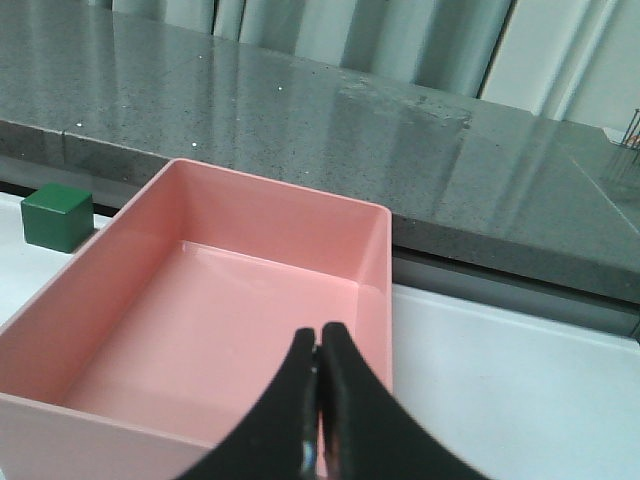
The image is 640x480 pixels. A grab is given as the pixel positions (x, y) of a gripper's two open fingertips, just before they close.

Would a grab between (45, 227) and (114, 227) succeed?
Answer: No

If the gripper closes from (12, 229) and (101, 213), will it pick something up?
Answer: No

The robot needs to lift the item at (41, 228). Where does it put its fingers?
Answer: [[19, 219], [98, 224]]

